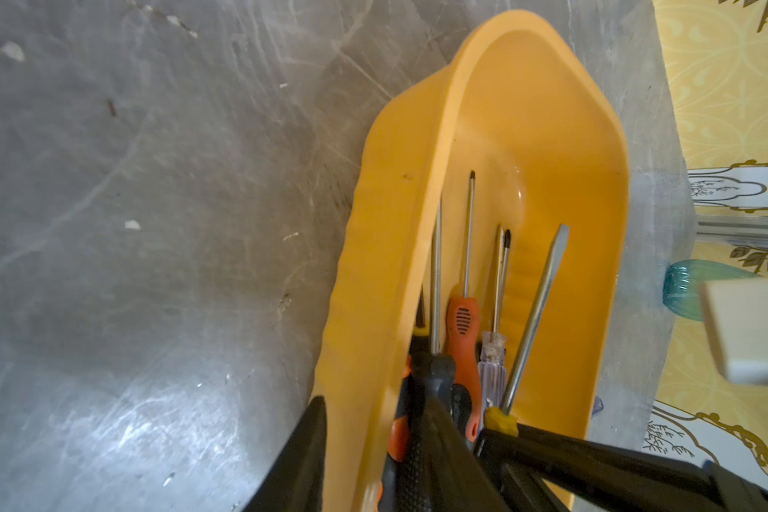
1. gripper axis vs the orange-handled screwdriver: inside 4cm? True or false?
False.
2. The orange-handled screwdriver — how far ahead of the fingertips along the approach axis (cm)? Number only.
8.8
